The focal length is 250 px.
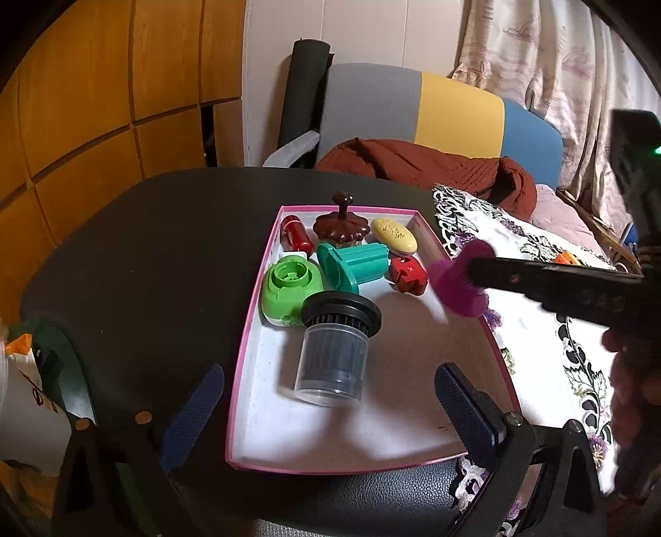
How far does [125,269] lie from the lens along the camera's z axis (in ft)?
0.852

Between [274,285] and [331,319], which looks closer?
[331,319]

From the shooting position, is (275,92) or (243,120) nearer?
(275,92)

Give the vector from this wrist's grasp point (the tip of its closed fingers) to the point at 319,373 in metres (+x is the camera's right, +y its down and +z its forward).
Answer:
(-0.005, 0.014, 0.011)

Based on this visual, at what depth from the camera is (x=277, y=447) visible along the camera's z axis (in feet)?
0.456

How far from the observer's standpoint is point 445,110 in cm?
74.1

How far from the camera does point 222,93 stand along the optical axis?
0.857 m

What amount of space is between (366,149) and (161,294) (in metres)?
0.762

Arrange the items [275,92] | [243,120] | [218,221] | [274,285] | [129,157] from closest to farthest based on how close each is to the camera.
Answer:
[274,285] < [218,221] < [129,157] < [275,92] < [243,120]

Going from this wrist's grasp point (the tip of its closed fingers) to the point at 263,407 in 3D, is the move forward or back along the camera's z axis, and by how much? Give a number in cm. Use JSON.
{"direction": "forward", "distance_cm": 2.9}

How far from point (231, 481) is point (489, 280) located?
0.206 meters

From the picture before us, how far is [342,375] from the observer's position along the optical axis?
144mm

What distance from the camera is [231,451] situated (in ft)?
0.371

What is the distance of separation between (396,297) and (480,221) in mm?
293

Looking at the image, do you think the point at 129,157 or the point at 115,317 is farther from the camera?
the point at 129,157

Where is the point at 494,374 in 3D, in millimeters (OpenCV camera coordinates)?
(131, 67, 161)

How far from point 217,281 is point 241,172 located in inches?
14.31

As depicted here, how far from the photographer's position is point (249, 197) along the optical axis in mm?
400

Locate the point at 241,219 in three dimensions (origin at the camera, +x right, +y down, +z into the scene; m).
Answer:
(-0.126, -0.101, 0.345)

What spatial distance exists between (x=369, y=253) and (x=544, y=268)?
165mm

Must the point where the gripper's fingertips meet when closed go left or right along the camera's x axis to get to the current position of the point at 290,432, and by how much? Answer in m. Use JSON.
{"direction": "left", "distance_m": 0.025}

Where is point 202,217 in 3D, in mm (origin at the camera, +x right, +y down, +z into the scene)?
(-195, -111, 350)

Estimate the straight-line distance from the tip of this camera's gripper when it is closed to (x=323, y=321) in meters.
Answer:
0.035

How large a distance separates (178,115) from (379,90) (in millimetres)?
783

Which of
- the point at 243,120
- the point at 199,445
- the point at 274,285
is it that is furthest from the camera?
the point at 243,120

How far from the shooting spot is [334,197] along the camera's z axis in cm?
26.5

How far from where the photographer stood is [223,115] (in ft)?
3.028
